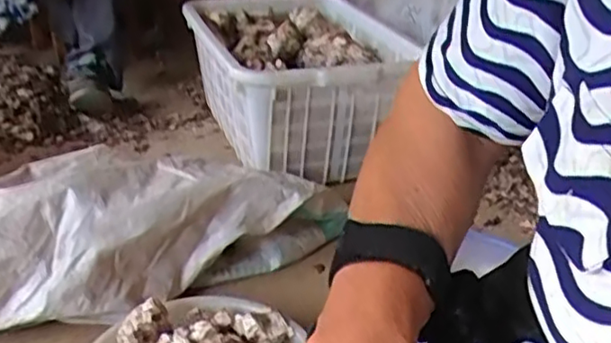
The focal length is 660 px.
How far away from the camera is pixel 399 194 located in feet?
1.159

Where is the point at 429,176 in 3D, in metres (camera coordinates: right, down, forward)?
(0.067, 0.003, 0.356)

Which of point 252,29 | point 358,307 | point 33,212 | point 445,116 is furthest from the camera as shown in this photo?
point 252,29

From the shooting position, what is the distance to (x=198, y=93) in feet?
5.848

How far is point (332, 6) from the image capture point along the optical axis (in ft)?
5.698

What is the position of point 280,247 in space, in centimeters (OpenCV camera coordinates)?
(-4.3, 13.0, 113.7)

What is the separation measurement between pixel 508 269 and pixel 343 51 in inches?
43.81

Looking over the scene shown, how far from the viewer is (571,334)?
239mm

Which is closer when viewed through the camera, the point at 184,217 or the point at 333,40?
the point at 184,217

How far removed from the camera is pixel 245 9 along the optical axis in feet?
5.448

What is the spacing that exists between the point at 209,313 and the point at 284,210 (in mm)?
228

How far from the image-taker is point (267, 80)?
1238mm

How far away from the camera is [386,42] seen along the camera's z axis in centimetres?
149.1

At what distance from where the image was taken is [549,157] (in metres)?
0.260

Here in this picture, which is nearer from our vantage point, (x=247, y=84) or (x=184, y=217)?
(x=184, y=217)

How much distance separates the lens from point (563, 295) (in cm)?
24.1

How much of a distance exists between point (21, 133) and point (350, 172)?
2.485 feet

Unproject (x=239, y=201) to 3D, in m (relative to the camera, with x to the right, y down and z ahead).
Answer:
(-0.104, 0.047, 1.052)

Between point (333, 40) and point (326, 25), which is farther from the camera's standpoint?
point (326, 25)

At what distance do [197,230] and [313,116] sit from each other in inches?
15.26

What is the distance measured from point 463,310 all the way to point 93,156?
877mm

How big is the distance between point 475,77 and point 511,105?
0.024 meters

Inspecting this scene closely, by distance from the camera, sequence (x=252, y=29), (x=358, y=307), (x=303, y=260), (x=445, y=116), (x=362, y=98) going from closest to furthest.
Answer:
(x=358, y=307) < (x=445, y=116) < (x=303, y=260) < (x=362, y=98) < (x=252, y=29)
